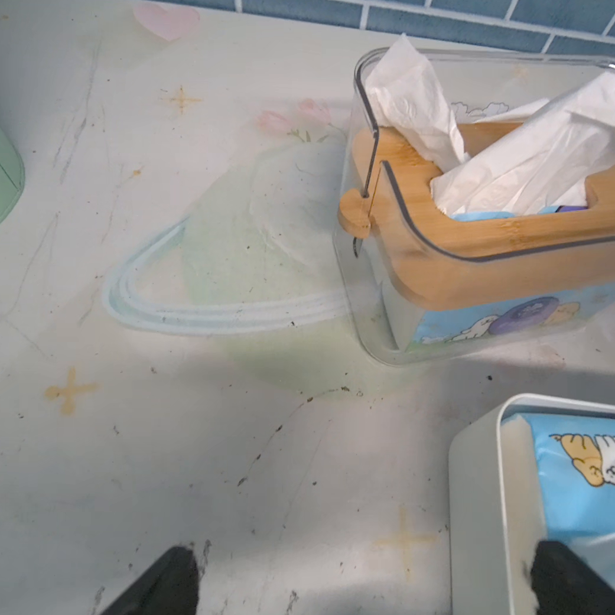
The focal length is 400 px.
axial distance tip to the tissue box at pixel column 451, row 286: 0.097 meters
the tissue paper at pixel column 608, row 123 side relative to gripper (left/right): right
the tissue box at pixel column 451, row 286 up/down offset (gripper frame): 0.024 meters up
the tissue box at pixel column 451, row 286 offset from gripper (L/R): 0.037 meters right
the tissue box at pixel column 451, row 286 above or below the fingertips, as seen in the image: above
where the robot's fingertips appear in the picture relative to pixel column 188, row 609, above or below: above
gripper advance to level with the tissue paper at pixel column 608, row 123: 0.119 meters
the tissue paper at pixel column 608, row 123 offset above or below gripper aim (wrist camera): 0.083 meters up
